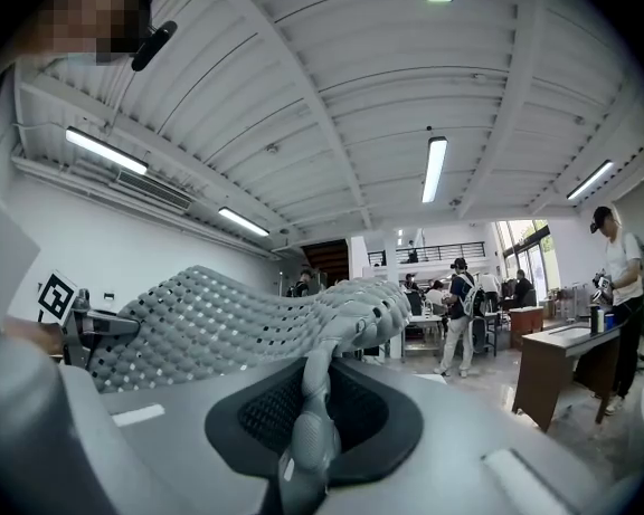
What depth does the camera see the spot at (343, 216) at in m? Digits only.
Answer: 3.59
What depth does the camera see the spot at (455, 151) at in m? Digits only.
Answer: 1.73
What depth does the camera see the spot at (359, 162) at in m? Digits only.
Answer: 2.14
